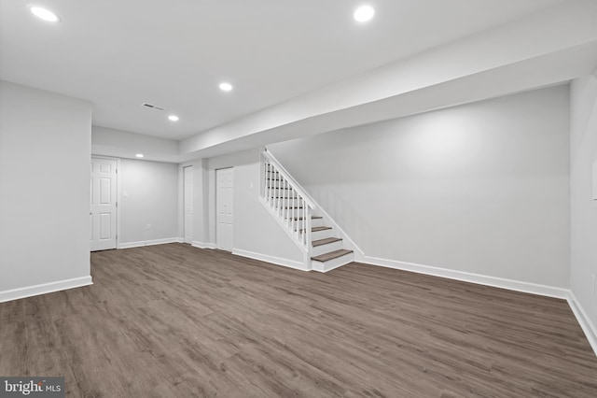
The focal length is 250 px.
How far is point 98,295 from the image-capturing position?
3.20 m

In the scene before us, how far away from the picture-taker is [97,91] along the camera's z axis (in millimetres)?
3375

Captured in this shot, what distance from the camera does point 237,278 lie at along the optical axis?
388 cm

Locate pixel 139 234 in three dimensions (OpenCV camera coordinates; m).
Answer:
(-4.35, 0.96, 6.80)

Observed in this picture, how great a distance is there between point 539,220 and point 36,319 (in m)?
5.88

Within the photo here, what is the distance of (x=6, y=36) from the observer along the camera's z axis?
2254mm

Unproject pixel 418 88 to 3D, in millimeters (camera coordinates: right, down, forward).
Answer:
(1203, -1110, 2496)

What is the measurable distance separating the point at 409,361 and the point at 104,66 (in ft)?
13.5

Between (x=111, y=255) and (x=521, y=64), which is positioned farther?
(x=111, y=255)

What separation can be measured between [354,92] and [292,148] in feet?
10.3

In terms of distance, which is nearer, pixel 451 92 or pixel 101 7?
pixel 101 7

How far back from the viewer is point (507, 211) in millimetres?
3371

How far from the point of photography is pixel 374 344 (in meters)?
2.08

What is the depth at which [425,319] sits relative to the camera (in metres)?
2.51

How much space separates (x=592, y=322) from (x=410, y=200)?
7.99 ft

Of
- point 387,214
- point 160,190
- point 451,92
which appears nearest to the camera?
point 451,92

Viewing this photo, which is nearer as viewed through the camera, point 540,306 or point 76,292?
point 540,306

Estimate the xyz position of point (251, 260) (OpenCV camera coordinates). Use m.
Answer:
(-0.97, 1.26, 5.12)

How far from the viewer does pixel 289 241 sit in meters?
4.57

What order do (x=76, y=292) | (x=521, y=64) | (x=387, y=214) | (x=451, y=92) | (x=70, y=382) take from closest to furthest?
(x=70, y=382)
(x=521, y=64)
(x=451, y=92)
(x=76, y=292)
(x=387, y=214)

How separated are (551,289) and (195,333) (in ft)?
13.6

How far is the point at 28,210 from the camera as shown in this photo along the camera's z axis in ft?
10.5

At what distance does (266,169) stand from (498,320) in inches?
169
